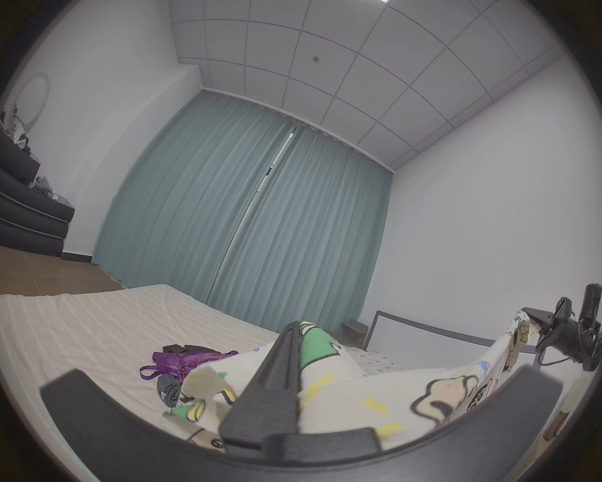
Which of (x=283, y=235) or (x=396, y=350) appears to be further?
(x=283, y=235)

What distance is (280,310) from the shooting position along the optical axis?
1.561 m

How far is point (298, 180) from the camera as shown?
1.831 metres

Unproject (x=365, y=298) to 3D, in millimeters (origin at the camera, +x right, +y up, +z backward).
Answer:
(783, -696, -1807)

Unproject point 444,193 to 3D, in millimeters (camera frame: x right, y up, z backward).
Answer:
(1395, 460, -1201)

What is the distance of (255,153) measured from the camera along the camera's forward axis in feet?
5.753

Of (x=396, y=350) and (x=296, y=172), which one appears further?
(x=296, y=172)

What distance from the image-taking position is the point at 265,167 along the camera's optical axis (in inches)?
68.99

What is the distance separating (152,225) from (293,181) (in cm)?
166.8

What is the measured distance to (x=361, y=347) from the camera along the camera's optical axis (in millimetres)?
1422

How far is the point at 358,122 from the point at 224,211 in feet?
6.426

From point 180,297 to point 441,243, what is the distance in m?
2.162

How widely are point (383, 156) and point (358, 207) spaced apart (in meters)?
0.970

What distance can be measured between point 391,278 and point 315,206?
1.139 meters

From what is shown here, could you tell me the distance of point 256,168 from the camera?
5.657 feet

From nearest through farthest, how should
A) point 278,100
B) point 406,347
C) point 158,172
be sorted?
point 406,347 < point 158,172 < point 278,100

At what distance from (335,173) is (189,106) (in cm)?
235.7

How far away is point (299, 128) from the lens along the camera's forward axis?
196.3 cm

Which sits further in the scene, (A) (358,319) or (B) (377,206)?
(B) (377,206)

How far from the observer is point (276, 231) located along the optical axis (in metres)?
1.676

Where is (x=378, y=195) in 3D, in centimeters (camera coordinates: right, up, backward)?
(111.1, 63.2, -210.2)

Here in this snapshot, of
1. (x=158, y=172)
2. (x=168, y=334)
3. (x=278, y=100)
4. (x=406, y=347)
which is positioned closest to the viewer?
(x=168, y=334)

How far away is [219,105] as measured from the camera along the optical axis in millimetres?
1756
